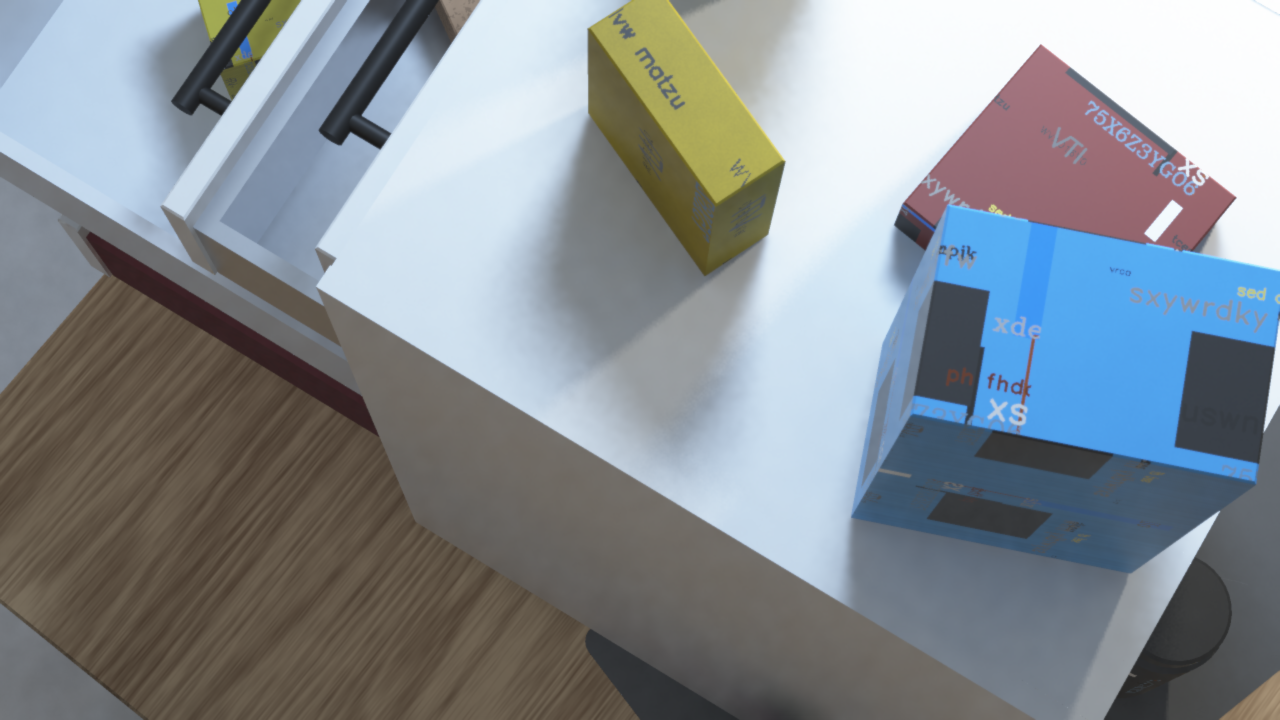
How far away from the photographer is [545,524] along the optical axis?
1101mm

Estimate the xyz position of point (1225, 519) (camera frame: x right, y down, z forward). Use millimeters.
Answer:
(330, 90, 1383)

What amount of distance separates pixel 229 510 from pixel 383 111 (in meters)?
0.351

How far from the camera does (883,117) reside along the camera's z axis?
908 millimetres

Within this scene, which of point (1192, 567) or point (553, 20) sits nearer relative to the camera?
point (553, 20)

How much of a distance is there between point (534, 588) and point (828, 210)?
19.43 inches

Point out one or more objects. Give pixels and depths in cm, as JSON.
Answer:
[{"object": "box", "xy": [682, 131], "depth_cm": 81.4}]

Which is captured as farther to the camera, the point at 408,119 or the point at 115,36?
the point at 115,36

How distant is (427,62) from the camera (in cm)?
111.5

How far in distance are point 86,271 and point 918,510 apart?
5.508 ft

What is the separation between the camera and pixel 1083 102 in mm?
881

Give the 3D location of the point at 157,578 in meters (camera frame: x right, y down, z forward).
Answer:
(-0.268, 0.122, 1.366)

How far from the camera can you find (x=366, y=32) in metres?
1.071

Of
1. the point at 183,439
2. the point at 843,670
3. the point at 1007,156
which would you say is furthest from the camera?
the point at 183,439

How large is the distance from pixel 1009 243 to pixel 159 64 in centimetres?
61.6

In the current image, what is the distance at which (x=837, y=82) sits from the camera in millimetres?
911

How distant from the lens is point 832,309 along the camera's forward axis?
2.923 ft

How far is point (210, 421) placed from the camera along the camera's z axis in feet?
4.552
